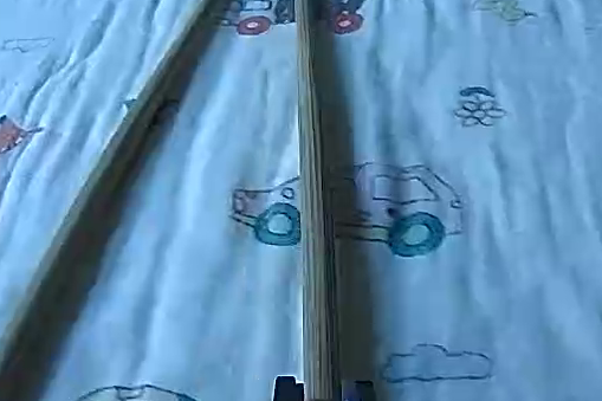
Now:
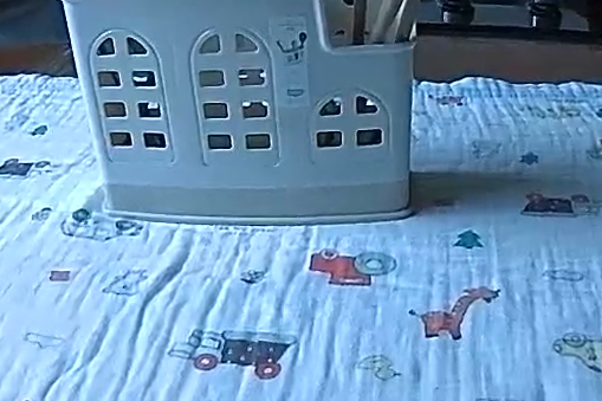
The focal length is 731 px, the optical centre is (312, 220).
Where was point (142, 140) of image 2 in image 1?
out of view
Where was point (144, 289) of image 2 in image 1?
out of view
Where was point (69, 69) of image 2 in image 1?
out of view
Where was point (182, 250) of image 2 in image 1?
out of view
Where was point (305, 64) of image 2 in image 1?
out of view
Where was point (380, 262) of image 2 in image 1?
out of view
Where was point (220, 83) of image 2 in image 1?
out of view
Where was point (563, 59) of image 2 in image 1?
out of view
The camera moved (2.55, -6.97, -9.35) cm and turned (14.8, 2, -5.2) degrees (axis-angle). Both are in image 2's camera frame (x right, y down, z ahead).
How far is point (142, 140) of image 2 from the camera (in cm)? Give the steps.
In image 1: out of view, so can't triangulate
Estimated depth ≈ 41.8 cm
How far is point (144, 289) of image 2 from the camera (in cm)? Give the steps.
In image 1: out of view, so can't triangulate
Estimated depth ≈ 37.9 cm
